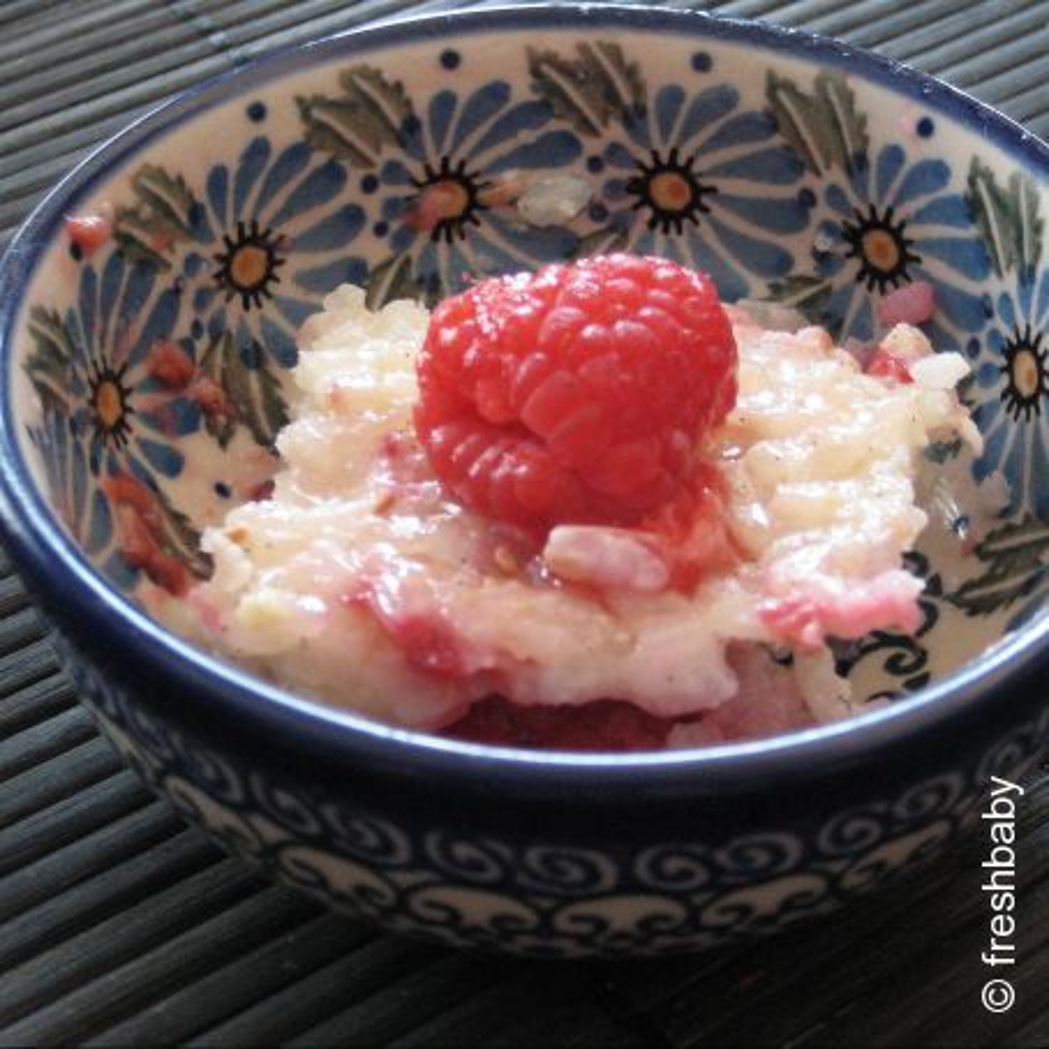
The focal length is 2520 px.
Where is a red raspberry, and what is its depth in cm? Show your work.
Location: (574, 389)
Opposite edges: (421, 440), (731, 338)
Span in the image = sqrt((731 - 421)**2 + (440 - 338)**2) = 326 px
Actual span ~ 2.3 cm
Distance from the camera = focal length * actual span / span in the image = 2520 * 2.3 / 326 = 17.8 cm
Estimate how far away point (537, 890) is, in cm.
15.0
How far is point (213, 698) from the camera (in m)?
0.150
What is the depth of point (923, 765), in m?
0.149
